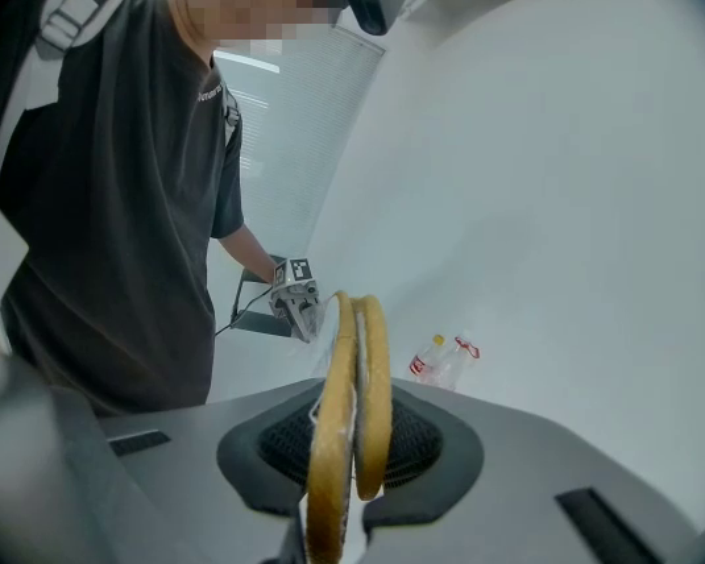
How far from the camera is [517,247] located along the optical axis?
0.371 meters

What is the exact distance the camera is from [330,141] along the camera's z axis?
1.092 m

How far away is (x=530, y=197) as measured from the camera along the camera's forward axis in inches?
13.72

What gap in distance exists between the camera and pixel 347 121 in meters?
1.060

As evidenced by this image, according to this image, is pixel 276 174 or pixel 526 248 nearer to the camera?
pixel 526 248

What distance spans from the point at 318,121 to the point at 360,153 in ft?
1.086

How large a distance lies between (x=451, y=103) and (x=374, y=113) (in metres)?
0.608

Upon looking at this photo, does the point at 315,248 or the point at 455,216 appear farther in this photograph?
the point at 315,248

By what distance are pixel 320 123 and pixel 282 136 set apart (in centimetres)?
24.8

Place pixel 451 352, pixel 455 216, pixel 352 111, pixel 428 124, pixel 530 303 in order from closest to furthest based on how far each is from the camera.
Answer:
pixel 530 303
pixel 451 352
pixel 455 216
pixel 428 124
pixel 352 111

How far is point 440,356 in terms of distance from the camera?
480mm

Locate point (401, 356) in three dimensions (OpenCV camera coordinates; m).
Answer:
(0.166, 0.255, 0.647)

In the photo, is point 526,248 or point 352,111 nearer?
point 526,248

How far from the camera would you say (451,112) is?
61.5 centimetres

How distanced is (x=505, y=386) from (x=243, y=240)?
68.9cm

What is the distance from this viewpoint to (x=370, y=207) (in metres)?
1.002

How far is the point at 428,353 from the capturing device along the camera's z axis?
1.679 ft

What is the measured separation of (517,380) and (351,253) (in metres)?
0.872

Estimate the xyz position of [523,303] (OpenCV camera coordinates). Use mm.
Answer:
(357, 46, 338)

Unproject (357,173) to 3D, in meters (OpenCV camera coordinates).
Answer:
(0.030, -0.666, 1.129)

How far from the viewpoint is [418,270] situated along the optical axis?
0.658 meters

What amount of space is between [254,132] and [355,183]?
2.268 ft

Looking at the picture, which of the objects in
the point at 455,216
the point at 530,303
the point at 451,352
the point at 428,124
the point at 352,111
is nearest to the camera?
the point at 530,303
